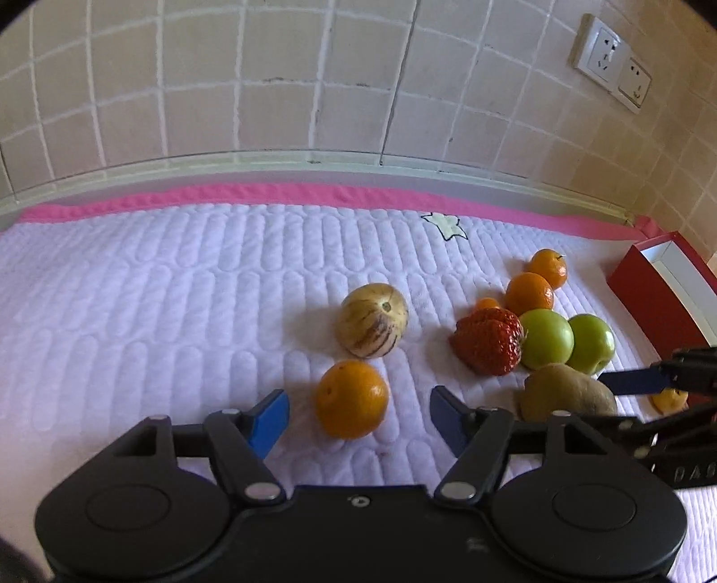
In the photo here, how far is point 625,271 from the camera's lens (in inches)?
12.06

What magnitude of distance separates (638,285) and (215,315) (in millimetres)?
432

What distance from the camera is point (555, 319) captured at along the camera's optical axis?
8.29 inches

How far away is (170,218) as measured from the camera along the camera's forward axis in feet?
0.76

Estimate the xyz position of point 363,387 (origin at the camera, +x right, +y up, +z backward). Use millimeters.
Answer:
(2, -36, -155)

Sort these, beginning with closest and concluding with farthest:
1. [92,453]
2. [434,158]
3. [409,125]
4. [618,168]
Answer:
[92,453] < [409,125] < [434,158] < [618,168]

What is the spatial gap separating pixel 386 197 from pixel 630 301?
0.32m

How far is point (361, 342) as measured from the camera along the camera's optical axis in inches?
7.32

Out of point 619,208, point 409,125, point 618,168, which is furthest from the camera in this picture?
point 619,208

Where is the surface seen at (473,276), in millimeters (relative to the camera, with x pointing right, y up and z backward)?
(100, 31, -278)

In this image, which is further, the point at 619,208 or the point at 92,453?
the point at 619,208

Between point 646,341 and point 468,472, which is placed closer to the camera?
point 468,472

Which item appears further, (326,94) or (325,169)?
(325,169)

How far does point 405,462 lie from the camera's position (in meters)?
0.17

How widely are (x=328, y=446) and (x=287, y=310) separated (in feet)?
0.30

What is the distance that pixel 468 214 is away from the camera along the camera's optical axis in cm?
33.6

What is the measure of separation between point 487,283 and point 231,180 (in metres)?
0.26

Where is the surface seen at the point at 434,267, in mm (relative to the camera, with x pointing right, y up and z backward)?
(63, 36, -271)

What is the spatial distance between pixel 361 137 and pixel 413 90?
0.245ft

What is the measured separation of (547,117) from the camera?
318mm

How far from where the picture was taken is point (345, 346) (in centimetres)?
19.6

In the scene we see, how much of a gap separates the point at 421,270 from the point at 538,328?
104 millimetres

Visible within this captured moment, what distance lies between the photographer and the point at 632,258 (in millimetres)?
292
